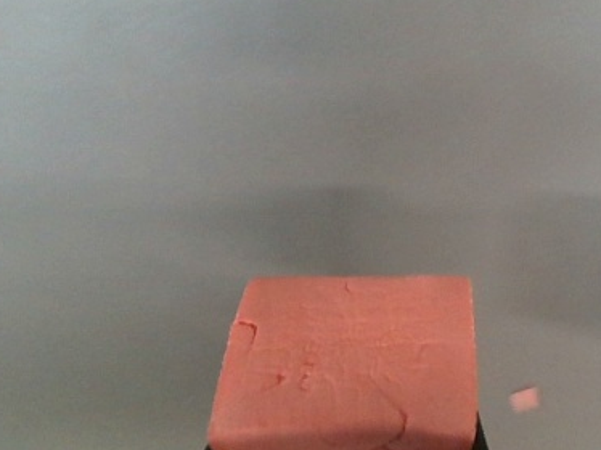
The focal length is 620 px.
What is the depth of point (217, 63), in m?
0.294
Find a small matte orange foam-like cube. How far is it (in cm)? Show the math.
Pixel: (344, 418)
Edges: (209, 435), (473, 435)
Span in pixels = 473 - 209 = 264 px
Real span ~ 5.9 cm
Depth = focal length * real span / span in pixels = 620 * 5.9 / 264 = 13.9 cm
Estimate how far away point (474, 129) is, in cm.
27.5
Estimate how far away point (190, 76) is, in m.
0.300
